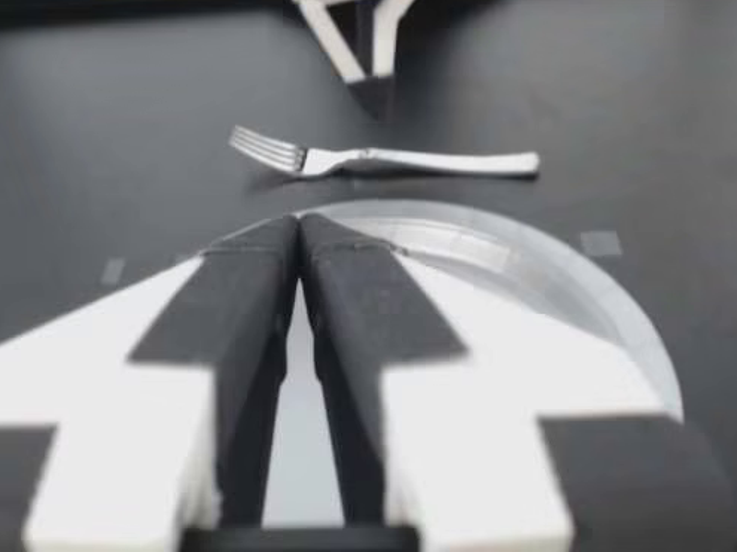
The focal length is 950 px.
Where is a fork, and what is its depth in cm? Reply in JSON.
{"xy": [387, 156], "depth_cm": 55.8}
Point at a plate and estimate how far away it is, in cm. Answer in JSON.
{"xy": [521, 262], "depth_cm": 46.7}
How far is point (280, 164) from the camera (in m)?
0.570
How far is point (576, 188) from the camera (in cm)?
52.5
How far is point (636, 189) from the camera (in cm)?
51.9
